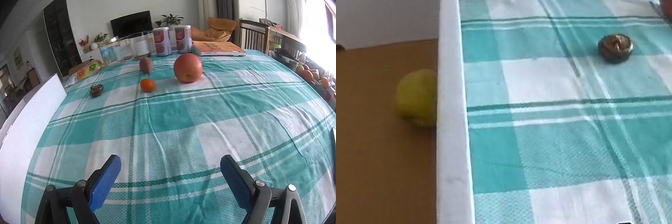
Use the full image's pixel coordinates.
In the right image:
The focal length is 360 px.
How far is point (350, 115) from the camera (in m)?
0.331
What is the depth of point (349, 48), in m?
0.417
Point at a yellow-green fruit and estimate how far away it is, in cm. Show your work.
Position in the image: (418, 97)
Edge pixels: (415, 71), (415, 127)
Size in pixels = 127 − 71 = 56 px
True size ≈ 4.8 cm
Distance = focal length × true size ÷ size in pixels = 360 × 4.8 ÷ 56 = 30.9 cm
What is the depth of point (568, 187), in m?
0.267
